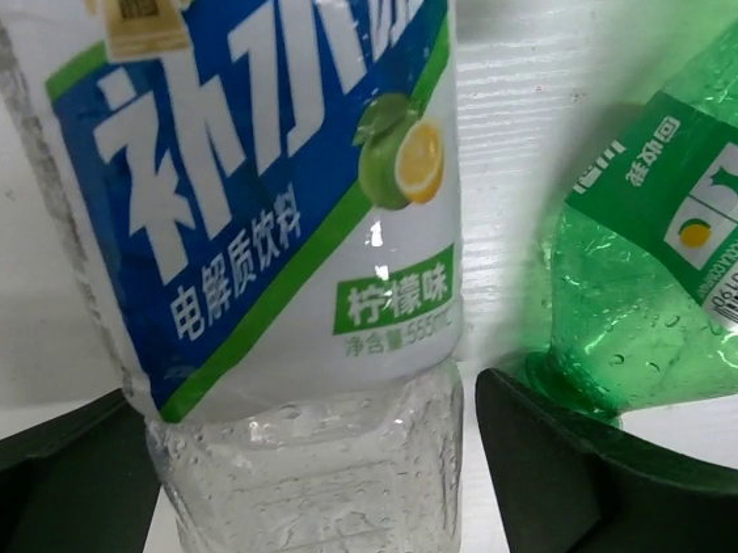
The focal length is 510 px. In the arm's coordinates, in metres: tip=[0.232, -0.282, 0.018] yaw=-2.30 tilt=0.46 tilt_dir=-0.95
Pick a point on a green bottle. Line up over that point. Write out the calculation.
Green bottle: pixel (658, 245)
Going straight down, the gripper lands at: (324, 371)
Gap right in the picture ≈ 0.070 m
Gap up in the picture ≈ 0.046 m
Picture right, in the arm's axes = (cos(yaw), sin(yaw)) = (cos(-2.30), sin(-2.30)) = (-0.666, -0.746)
Picture up, in the arm's axes = (-sin(yaw), cos(yaw)) = (0.746, -0.666)
Move = gap right × picture right + gap up × picture up = 0.070 × (-0.666, -0.746) + 0.046 × (0.746, -0.666) = (-0.012, -0.083) m
New position = tip + move = (0.232, -0.282) + (-0.012, -0.083) = (0.220, -0.365) m
Distance to move = √((-0.012)² + (-0.083)²) = 0.084 m
Lined up before moving (within 0.02 m)? 0.084 ≥ 0.02, so no
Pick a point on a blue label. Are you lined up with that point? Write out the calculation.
Blue label: pixel (201, 210)
Going straight down, the gripper lands at: (324, 371)
Gap right in the picture ≈ -0.019 m
Gap up in the picture ≈ 0.063 m
Picture right, in the arm's axes = (cos(yaw), sin(yaw)) = (cos(-2.30), sin(-2.30)) = (-0.666, -0.746)
Picture up, in the arm's axes = (-sin(yaw), cos(yaw)) = (0.746, -0.666)
Move = gap right × picture right + gap up × picture up = -0.019 × (-0.666, -0.746) + 0.063 × (0.746, -0.666) = (0.060, -0.028) m
New position = tip + move = (0.232, -0.282) + (0.060, -0.028) = (0.292, -0.310) m
Distance to move = √(0.060² + (-0.028)²) = 0.066 m
Lined up (within 0.02 m)? 0.066 ≥ 0.02, so no
